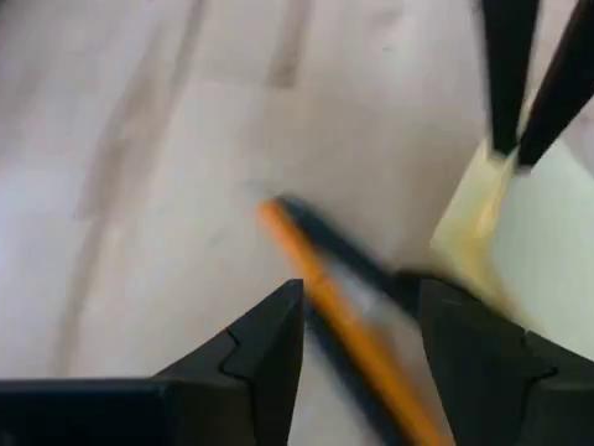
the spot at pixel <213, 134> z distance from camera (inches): 7.1
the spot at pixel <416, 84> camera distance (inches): 7.2
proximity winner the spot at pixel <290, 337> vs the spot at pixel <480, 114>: spot at pixel <290, 337>
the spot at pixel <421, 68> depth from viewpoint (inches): 7.1
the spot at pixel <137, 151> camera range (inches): 6.9
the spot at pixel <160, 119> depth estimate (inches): 7.1
